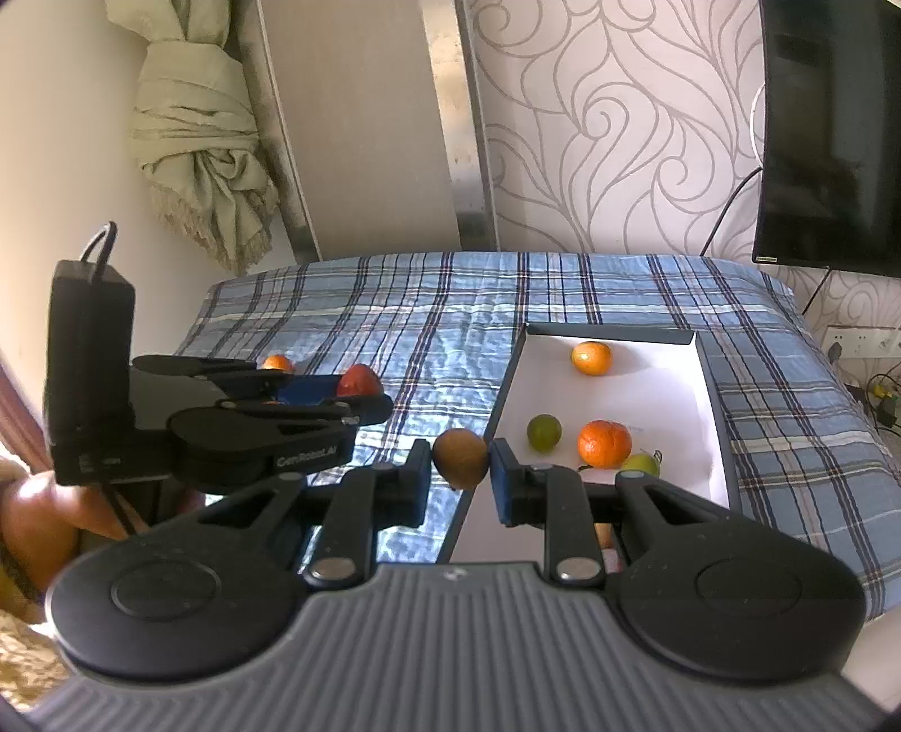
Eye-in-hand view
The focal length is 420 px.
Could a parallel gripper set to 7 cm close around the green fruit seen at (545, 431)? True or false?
true
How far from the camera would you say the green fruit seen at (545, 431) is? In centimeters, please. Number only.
30.6
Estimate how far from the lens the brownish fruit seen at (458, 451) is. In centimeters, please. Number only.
13.0
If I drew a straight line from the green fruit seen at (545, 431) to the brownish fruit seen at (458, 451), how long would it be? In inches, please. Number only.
7.5
